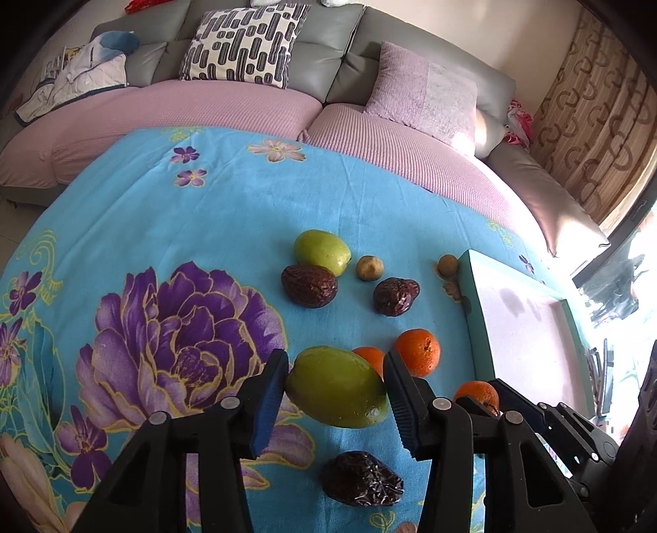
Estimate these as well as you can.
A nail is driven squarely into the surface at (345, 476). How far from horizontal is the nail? 59°
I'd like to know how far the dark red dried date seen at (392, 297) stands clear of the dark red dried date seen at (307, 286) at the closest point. 0.035 m
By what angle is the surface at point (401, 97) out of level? 52°
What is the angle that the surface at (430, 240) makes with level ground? 0°
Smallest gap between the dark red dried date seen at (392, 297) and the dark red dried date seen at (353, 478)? 0.111 m
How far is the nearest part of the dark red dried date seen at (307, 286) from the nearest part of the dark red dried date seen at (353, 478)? 0.103 m
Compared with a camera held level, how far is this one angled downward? 47°
